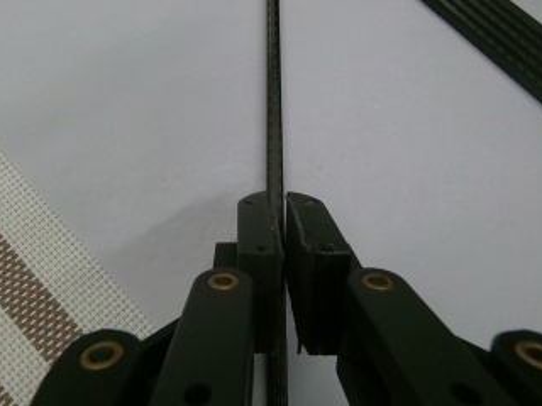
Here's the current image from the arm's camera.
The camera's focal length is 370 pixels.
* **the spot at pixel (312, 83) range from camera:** 13.3 cm.
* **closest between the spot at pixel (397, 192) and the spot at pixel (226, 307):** The spot at pixel (226, 307).
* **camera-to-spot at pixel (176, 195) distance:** 11.3 cm.
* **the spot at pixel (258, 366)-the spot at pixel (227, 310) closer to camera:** The spot at pixel (227, 310).
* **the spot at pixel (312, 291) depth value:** 7.5 cm.
